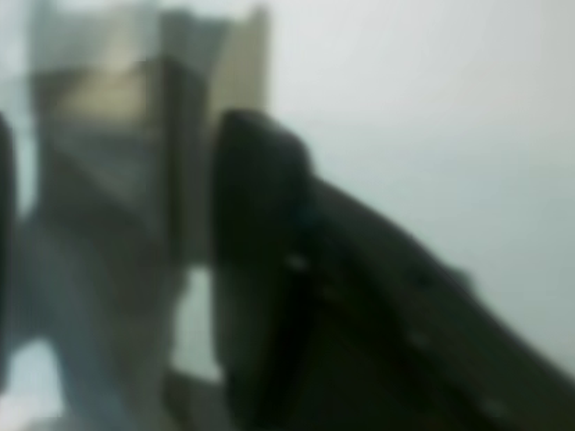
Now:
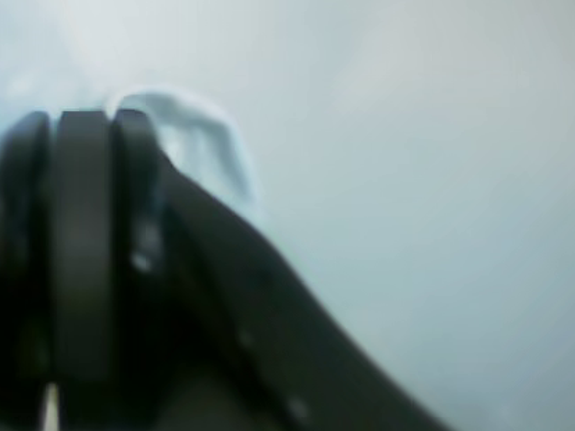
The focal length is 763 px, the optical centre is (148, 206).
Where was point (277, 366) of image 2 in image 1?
on the gripper
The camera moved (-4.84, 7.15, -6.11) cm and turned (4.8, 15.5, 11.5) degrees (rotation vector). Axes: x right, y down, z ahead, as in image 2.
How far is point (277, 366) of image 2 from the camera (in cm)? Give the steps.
Same point in image 1: it moves with the camera, so can't triangulate
Estimated depth: about 7.1 cm
